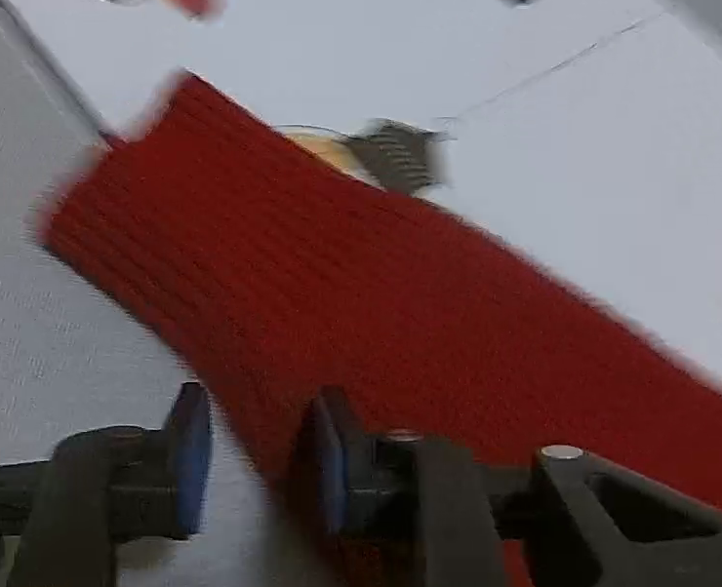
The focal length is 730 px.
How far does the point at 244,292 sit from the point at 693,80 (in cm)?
25.2

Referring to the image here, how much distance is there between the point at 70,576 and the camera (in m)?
0.067

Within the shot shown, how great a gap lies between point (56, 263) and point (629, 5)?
303 mm

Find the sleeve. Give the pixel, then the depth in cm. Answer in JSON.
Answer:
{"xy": [286, 277], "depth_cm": 18.8}

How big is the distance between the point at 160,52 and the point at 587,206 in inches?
6.41

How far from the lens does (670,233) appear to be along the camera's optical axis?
0.836ft

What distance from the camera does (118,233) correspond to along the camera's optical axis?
194 millimetres

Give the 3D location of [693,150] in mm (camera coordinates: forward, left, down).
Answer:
(286, -144, -57)

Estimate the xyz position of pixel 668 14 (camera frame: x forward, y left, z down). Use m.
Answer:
(0.344, -0.168, -0.143)

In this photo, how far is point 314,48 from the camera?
0.858 ft

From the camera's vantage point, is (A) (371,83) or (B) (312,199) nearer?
(B) (312,199)

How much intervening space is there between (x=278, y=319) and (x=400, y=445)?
3.07 inches

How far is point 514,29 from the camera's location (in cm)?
29.9

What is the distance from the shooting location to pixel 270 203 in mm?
199

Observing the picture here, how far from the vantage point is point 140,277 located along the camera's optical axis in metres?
0.188

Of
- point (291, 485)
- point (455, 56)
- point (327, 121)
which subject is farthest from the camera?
point (455, 56)

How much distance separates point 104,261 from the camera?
19.2cm

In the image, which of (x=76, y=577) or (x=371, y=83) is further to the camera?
(x=371, y=83)
